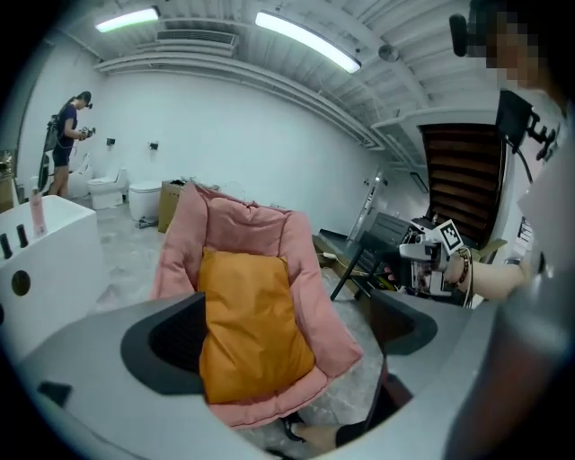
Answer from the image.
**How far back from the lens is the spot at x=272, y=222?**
664 millimetres.

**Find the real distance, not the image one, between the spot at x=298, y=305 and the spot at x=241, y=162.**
2243 millimetres.

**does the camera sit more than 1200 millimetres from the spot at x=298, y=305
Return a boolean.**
False

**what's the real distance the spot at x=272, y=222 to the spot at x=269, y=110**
2313 millimetres.

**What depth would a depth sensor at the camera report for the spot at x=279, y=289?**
484 millimetres.

